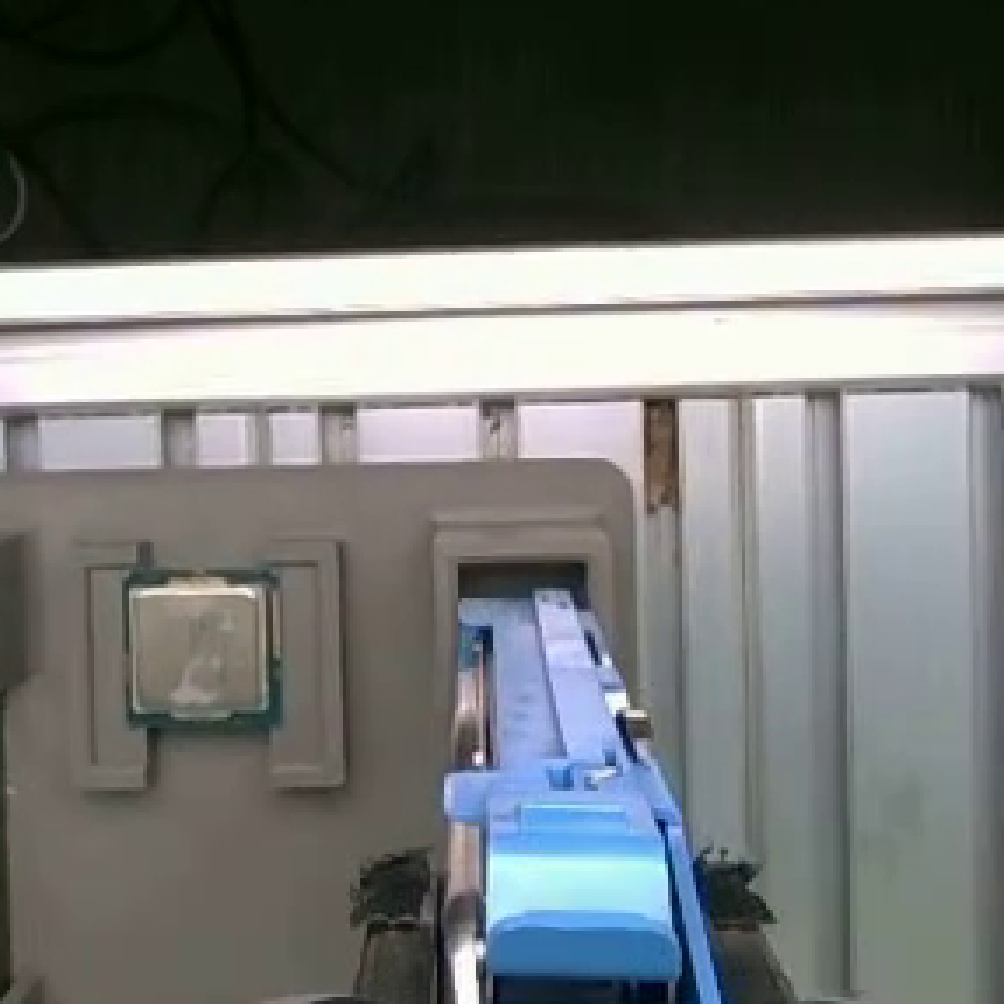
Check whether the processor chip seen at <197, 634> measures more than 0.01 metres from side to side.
Yep.
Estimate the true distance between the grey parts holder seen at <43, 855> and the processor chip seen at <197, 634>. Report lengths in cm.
7.2
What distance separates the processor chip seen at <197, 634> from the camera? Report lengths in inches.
12.8
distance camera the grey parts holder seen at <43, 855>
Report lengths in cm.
34.1
